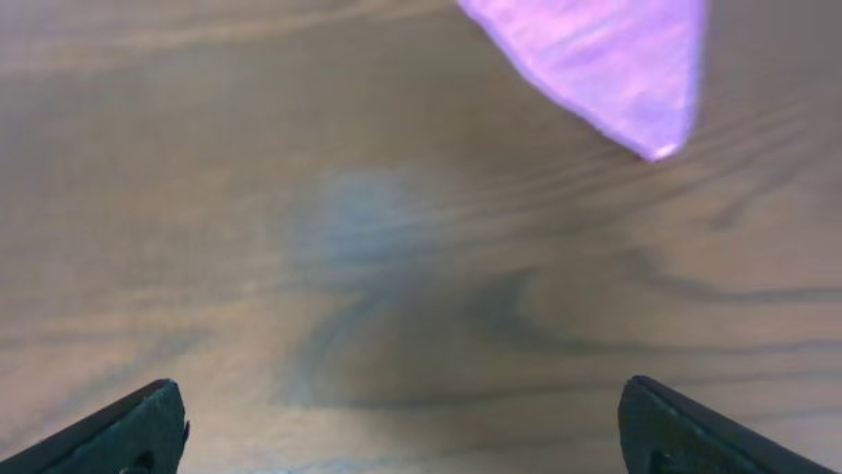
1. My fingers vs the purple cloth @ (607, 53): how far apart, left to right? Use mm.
123 millimeters right.
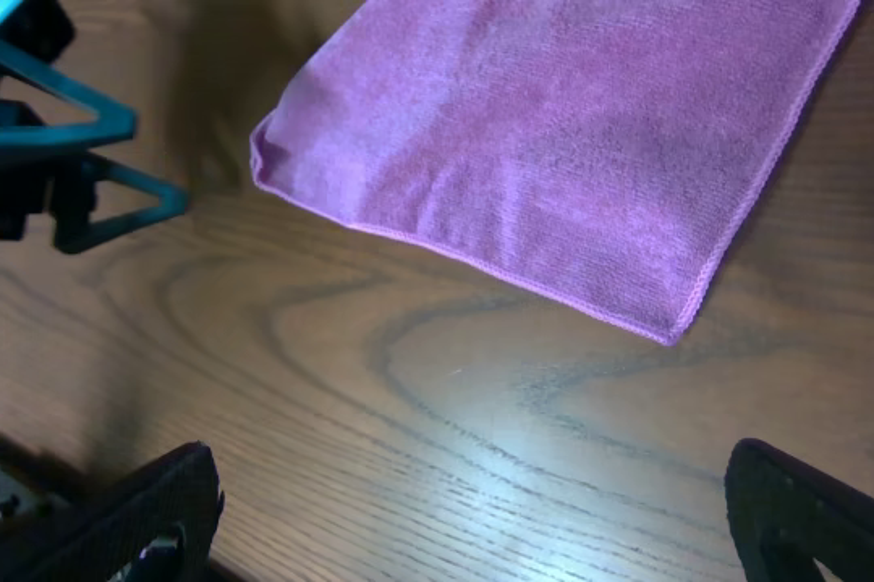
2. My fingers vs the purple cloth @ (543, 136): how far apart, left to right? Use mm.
37 millimeters right.
